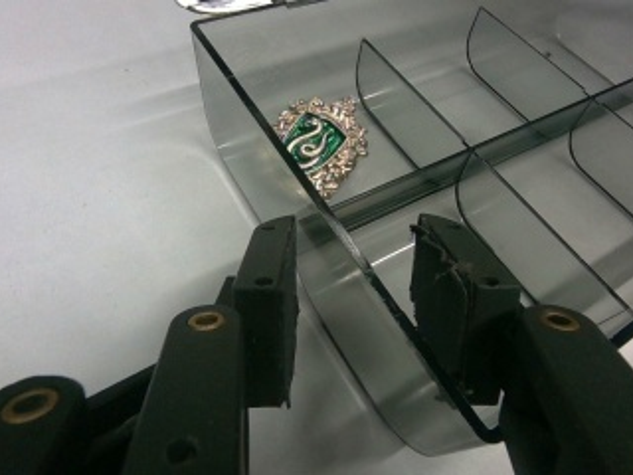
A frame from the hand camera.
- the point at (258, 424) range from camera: 4.2 inches.
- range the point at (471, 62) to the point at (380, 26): 2.2 inches.
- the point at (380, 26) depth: 6.1 inches.
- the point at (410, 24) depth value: 6.4 inches.
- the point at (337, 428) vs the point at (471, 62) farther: The point at (471, 62).
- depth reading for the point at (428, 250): 3.2 inches.
